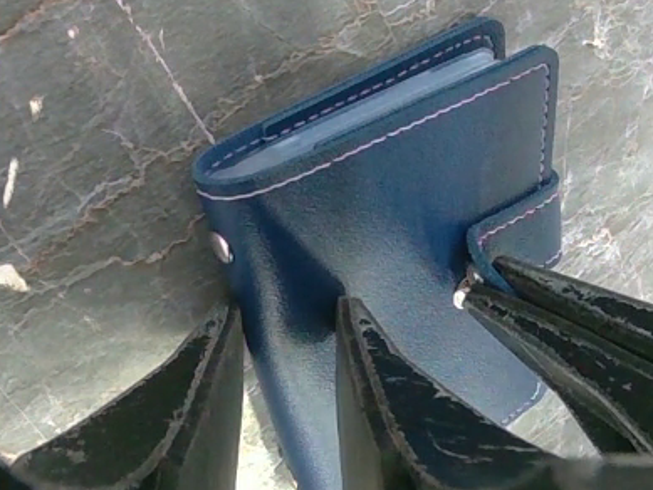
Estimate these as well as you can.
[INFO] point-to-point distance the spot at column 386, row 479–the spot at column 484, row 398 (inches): 5
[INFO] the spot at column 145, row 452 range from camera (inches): 3
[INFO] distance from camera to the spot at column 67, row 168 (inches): 5
